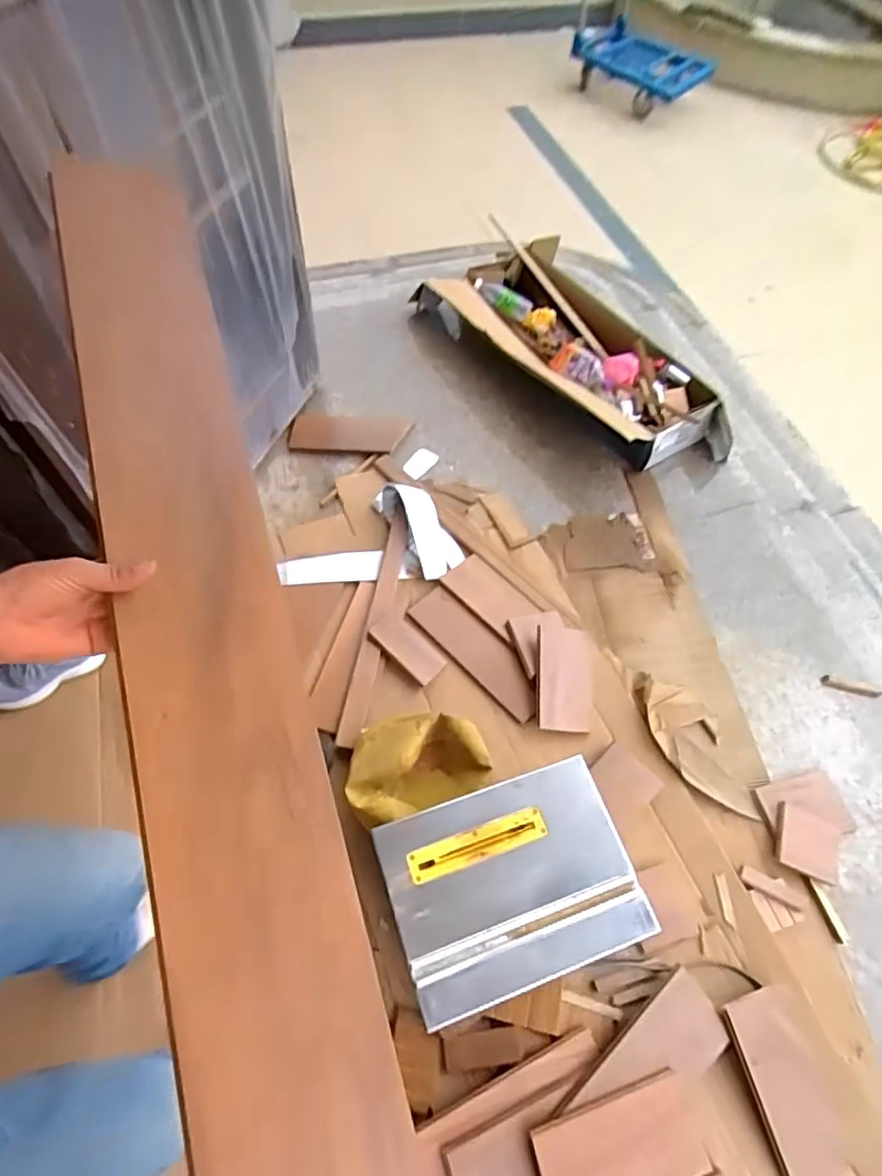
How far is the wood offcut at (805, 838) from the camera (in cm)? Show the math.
Edge pixels: (781, 803), (835, 884)
Actual size ≈ 20.3 cm
Size in the image = √((835 − 781)² + (884 − 803)²) = 97 px
Focal length ≈ 610 px
Depth = focal length × actual size / size in the image = 610 × 20.3 / 97 = 127.7 cm
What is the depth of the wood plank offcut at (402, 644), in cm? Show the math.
Edge pixels: (378, 619), (438, 675)
Actual size ≈ 19.6 cm
Size in the image = √((438 − 378)² + (675 − 619)²) = 82 px
Depth = focal length × actual size / size in the image = 610 × 19.6 / 82 = 145.8 cm
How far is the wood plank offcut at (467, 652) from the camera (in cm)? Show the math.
Edge pixels: (418, 601), (535, 712)
Actual size ≈ 38.6 cm
Size in the image = √((535 − 418)² + (712 − 601)²) = 161 px
Depth = focal length × actual size / size in the image = 610 × 38.6 / 161 = 146.2 cm
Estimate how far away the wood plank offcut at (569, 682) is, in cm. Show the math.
Edge pixels: (559, 619), (562, 733)
Actual size ≈ 26.2 cm
Size in the image = √((562 − 559)² + (733 − 619)²) = 114 px
Depth = focal length × actual size / size in the image = 610 × 26.2 / 114 = 140.2 cm
